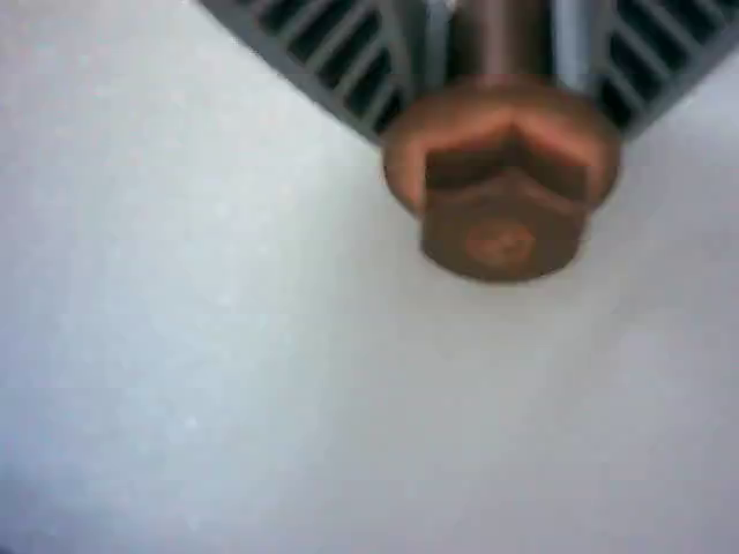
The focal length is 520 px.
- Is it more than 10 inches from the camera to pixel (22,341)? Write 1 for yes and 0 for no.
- 0
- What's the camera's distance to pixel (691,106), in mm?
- 129 millimeters
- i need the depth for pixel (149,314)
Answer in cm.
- 15.0 centimeters
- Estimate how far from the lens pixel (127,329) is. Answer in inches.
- 6.0 inches
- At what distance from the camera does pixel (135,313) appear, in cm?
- 15.0 centimeters
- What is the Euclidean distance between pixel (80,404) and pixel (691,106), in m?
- 0.190 meters
